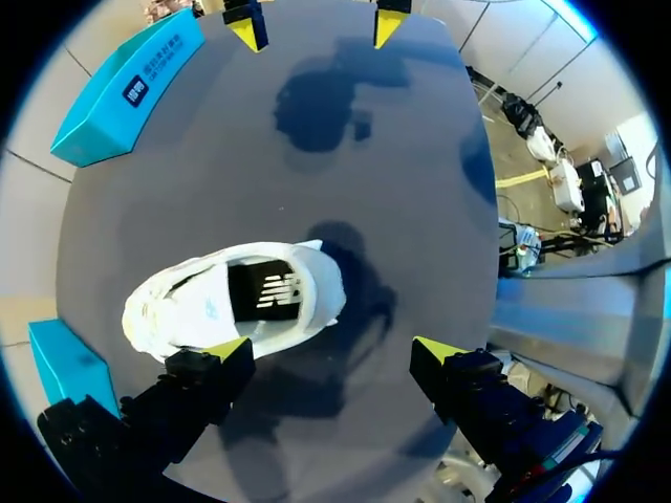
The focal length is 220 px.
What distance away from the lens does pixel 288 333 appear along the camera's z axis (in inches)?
6.25

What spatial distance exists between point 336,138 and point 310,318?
23.4 cm

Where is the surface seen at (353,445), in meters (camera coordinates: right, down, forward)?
(0.029, 0.269, 0.229)

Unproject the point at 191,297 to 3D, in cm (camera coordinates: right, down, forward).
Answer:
(-11.4, 3.3, 15.0)

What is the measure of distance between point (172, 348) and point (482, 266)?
37.7cm

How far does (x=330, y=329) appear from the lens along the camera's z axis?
243 mm

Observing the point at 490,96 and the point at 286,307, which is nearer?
the point at 286,307

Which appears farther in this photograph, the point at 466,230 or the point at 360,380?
the point at 466,230

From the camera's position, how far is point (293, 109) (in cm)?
26.5

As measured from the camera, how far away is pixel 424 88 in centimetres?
28.2

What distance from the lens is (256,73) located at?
270mm

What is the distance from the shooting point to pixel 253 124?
26.0 centimetres

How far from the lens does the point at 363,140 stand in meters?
0.265

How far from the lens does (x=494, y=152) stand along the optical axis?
1136mm

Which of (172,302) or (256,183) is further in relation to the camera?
(256,183)

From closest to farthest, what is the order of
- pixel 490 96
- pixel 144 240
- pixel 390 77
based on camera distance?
pixel 144 240, pixel 390 77, pixel 490 96

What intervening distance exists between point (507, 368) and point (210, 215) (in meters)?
1.162

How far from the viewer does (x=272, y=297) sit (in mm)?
202

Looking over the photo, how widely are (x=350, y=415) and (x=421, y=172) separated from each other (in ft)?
1.098

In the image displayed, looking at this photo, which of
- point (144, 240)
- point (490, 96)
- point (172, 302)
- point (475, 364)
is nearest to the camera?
point (475, 364)

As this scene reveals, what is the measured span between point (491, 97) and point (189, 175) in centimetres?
229.0

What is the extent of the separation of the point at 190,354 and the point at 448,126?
40.3 cm

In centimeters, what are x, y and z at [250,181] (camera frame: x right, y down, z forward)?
(-10.5, -9.4, 25.3)
